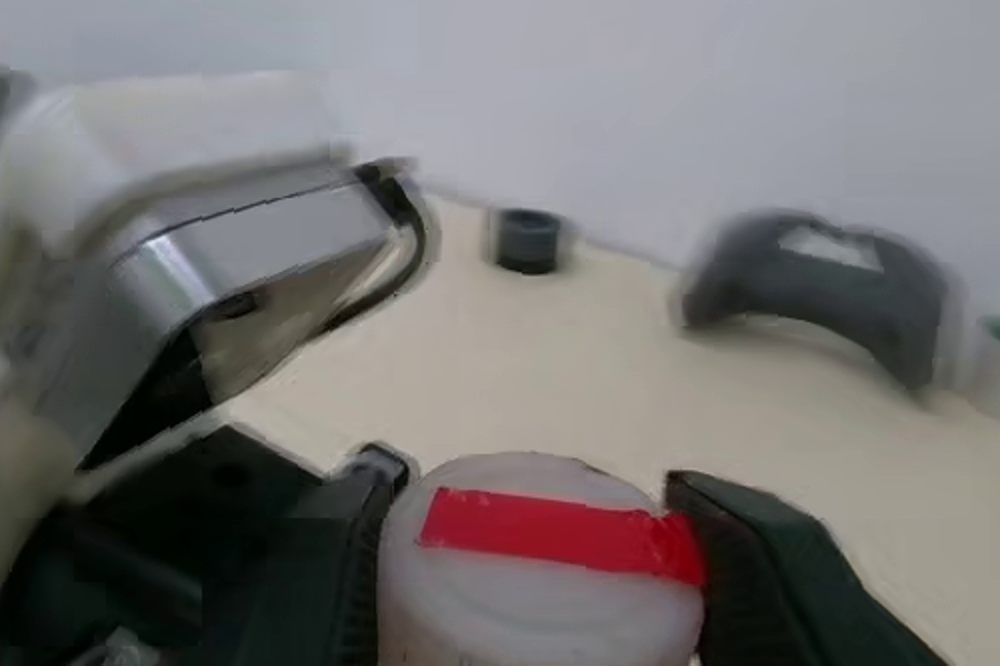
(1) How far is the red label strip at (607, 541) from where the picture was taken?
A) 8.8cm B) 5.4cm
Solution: A
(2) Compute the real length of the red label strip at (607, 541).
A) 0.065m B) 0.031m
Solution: B
